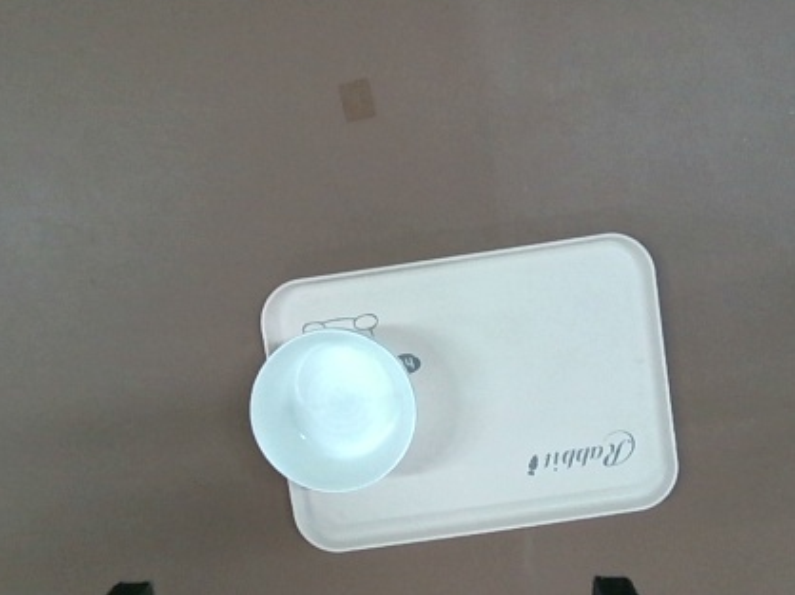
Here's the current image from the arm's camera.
What's the white bowl's width? (in cm) Roughly is fine. Tell me briefly.
It's about 12 centimeters across.
